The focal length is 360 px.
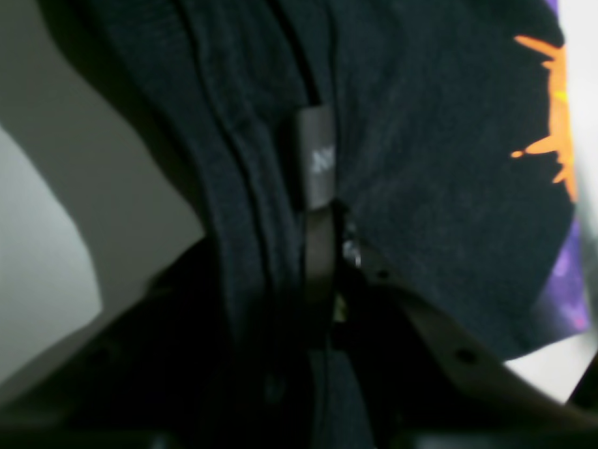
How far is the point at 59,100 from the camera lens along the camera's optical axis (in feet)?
0.289

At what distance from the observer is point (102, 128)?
93 millimetres

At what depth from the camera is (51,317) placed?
0.089 metres

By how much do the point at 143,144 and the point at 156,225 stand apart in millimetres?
23

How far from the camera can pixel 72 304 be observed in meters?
0.091

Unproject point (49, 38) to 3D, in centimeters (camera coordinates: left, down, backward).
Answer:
(6.3, -4.7, -8.6)

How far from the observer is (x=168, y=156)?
103 millimetres

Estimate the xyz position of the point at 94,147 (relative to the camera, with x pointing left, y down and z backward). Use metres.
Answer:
(0.055, -0.021, -0.093)

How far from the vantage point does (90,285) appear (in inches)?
3.69

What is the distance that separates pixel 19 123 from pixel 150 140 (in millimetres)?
31

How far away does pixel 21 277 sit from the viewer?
0.086 meters

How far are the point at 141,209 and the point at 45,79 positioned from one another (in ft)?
0.130

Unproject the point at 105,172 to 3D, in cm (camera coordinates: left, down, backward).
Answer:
(5.3, -1.4, -9.5)

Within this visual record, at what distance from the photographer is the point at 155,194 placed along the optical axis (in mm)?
101

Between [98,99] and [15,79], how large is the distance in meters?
0.018

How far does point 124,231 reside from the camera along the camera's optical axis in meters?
0.098

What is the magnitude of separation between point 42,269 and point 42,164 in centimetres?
2.7
